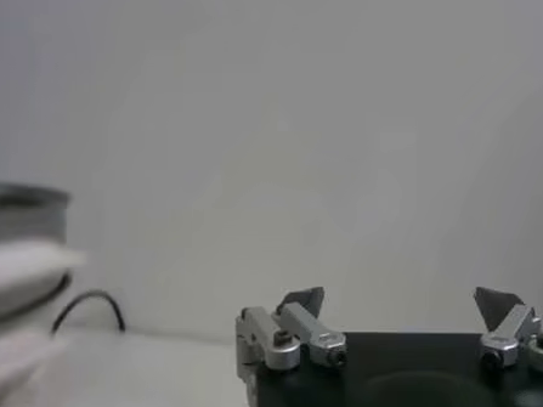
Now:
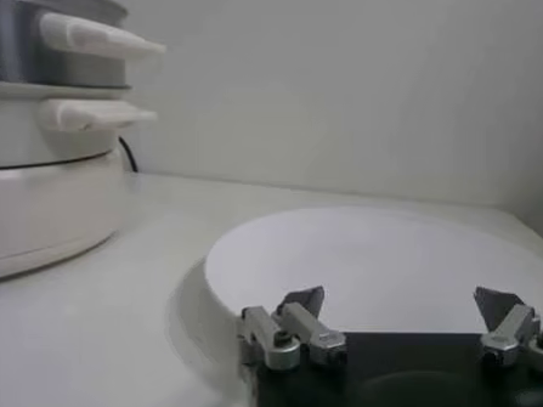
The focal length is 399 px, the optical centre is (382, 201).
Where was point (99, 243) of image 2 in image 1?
out of view
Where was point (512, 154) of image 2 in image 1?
out of view
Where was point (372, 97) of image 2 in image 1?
[395, 253]
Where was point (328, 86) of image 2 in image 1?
[343, 241]
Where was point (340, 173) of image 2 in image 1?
hidden
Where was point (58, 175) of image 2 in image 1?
out of view
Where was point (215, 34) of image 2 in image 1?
[218, 187]
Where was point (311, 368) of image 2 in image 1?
on the gripper
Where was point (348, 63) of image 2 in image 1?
[366, 215]
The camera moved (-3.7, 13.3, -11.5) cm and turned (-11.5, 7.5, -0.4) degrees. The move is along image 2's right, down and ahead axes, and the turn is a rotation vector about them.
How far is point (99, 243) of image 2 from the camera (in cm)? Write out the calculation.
Same point in image 1: out of view, so can't triangulate
Depth by eye ≈ 38.9 cm
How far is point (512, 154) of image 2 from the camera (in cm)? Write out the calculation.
Same point in image 1: out of view, so can't triangulate
Depth by eye ≈ 70.9 cm
